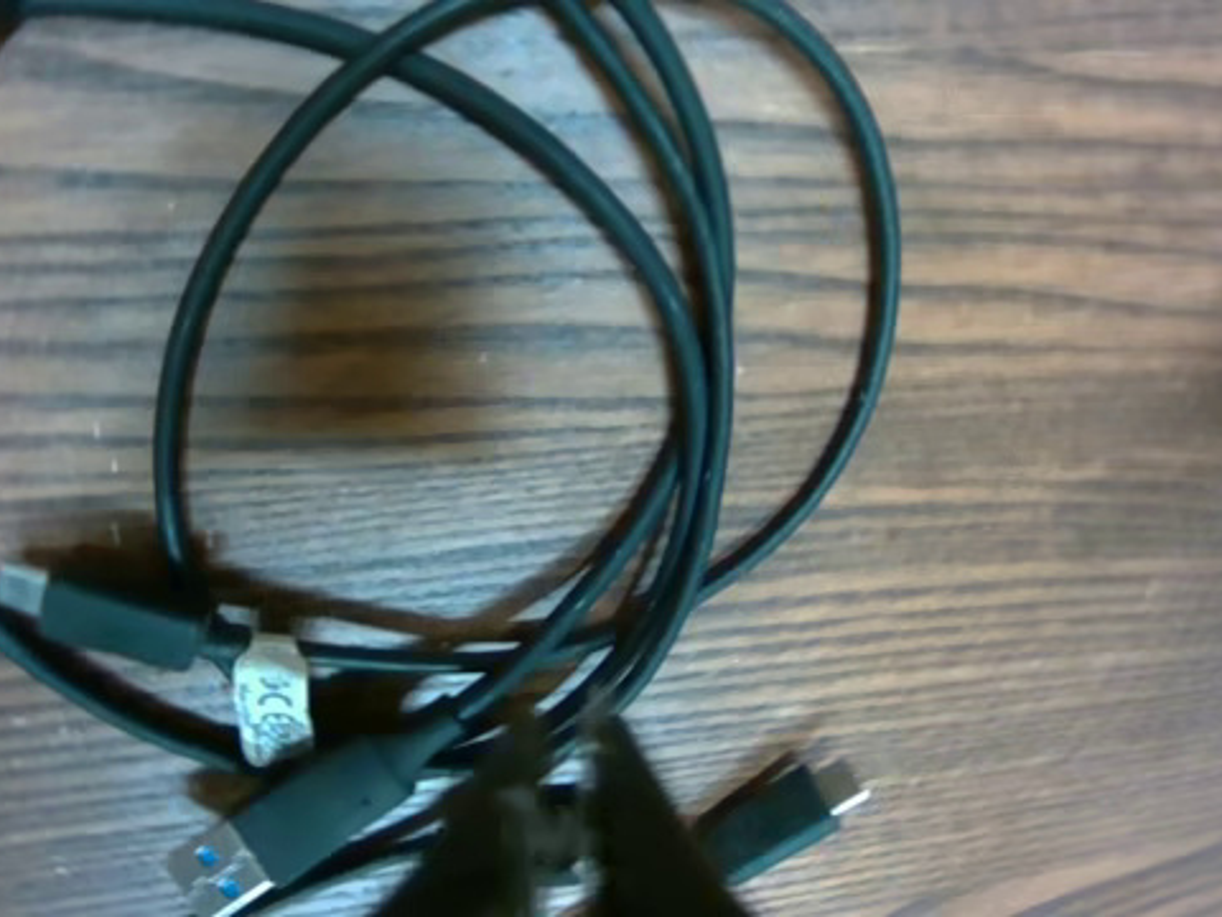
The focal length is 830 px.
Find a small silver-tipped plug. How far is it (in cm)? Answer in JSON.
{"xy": [810, 796], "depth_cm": 15.1}
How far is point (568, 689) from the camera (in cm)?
14.1
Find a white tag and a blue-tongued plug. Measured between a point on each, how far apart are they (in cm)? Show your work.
White tag: pixel (271, 701), depth ≈ 12.5 cm
Blue-tongued plug: pixel (220, 864), depth ≈ 13.0 cm
Difference in the image plane ≈ 2.9 cm
Depth difference = 13.0 - 12.5 = 0.5 cm
Total distance = sqrt(difference in the image plane^2 + depth difference^2) = sqrt(2.9^2 + 0.5^2) = 2.9 cm
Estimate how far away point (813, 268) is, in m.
0.131
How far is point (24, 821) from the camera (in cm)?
12.8
